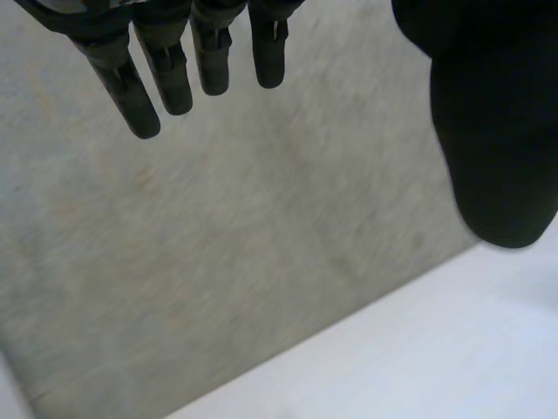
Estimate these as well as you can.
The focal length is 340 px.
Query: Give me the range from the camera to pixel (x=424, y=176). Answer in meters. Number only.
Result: 0.740
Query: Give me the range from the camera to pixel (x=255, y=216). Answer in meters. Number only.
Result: 0.659
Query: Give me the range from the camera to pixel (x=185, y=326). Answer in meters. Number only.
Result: 0.627
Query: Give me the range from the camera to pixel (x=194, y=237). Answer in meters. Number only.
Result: 0.633
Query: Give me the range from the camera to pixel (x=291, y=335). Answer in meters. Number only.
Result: 0.670
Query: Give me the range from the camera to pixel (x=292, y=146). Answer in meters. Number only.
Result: 0.678
